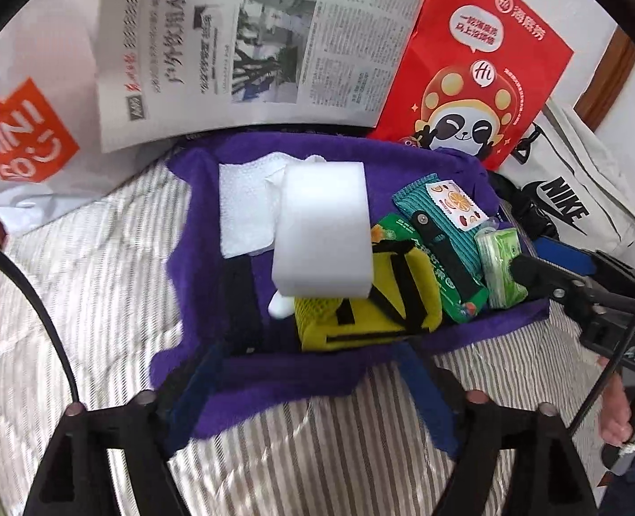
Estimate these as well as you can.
Q1. Of the newspaper located at <249, 39> and point <251, 464>, which is a longer way from the camera? Answer in a sentence.
A1. That would be the newspaper located at <249, 39>.

Q2. Does the yellow pouch located at <360, 311> lie farther from the camera than the teal cloth located at <462, 246>? Write 1 for yes and 0 for no.
A2. 0

Q3. Measure the straight-line distance from the newspaper located at <249, 39> to the yellow pouch located at <360, 311>. (Unit: cm) Tell me briefly.
A3. approx 22.8 cm

Q4. Estimate depth: the red panda paper bag located at <471, 70>. (Unit: cm) Tell me briefly.
A4. About 21.0 cm.

Q5. Range to the striped bedcover located at <92, 294> (cm)? Tell me briefly.
A5. 16.1 cm, roughly.

Q6. In the actual world, the green snack packet located at <449, 289> is how far from the white foam block located at <323, 231> (cm)? Tell me briefly.
A6. About 13.8 cm, straight-line.

Q7. Depth estimate for the white foam block located at <323, 231>, please. (Unit: cm) Answer in a sentence.
A7. The camera is 14.3 cm from the white foam block located at <323, 231>.

